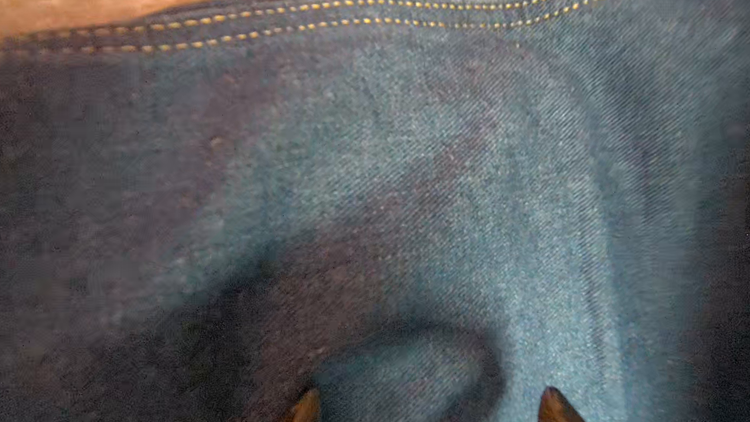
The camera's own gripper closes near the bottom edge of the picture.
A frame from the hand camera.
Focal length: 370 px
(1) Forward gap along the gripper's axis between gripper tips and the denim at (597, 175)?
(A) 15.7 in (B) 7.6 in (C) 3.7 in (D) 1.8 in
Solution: D
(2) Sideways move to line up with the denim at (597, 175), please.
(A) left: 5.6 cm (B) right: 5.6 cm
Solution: B
